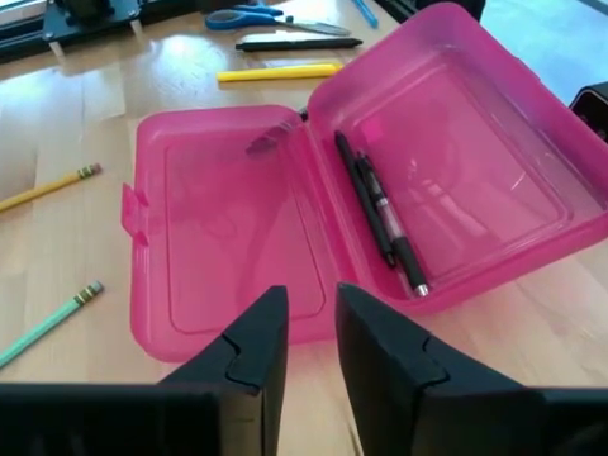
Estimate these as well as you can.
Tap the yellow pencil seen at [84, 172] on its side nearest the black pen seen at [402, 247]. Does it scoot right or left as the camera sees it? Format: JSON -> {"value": "left"}
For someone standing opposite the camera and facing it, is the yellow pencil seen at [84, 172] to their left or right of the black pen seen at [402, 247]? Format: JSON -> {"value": "right"}
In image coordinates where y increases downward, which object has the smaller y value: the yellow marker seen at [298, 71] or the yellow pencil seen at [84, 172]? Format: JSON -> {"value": "the yellow marker"}
